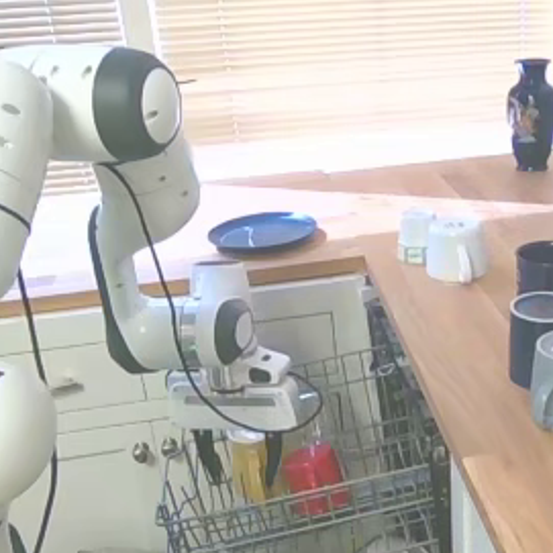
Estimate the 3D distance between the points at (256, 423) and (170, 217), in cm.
39.8
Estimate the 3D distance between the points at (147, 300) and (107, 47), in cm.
41.4
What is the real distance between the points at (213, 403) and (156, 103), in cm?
57.9
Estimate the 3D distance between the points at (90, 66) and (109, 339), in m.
0.432
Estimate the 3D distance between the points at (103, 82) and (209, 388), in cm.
58.1
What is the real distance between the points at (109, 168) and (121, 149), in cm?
13.6
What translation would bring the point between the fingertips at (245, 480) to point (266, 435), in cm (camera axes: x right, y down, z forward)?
3.8, -7.7, -4.2
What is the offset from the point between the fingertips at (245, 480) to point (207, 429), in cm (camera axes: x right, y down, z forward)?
-5.4, -8.2, -2.4
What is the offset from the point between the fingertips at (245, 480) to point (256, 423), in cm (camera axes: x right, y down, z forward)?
2.5, -9.6, -5.2
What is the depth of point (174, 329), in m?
1.023
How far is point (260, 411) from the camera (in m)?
1.164
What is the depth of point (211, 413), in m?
1.182
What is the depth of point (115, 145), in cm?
71.4
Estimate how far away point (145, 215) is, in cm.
88.0
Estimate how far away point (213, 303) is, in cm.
103.6
